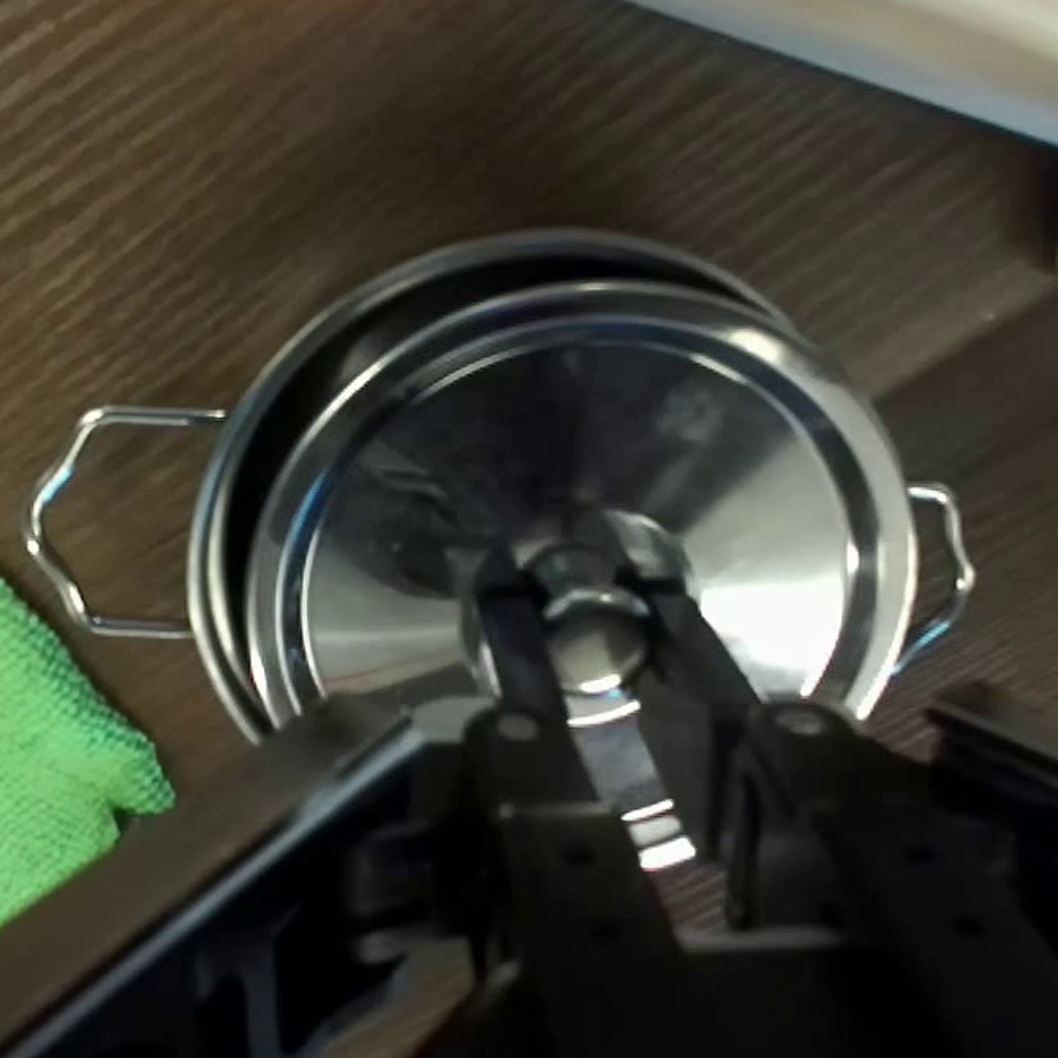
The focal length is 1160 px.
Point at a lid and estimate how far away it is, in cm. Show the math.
Pixel: (617, 399)
Edge pixels: (290, 458), (908, 609)
Size in pixels = √((908 - 290)² + (609 - 458)²) = 636 px
Physical size ≈ 9.9 cm
Distance = focal length · physical size / size in pixels = 1160 · 9.9 / 636 = 18.1 cm
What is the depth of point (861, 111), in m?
0.18
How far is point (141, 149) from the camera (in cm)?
16.9
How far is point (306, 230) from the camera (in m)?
0.18
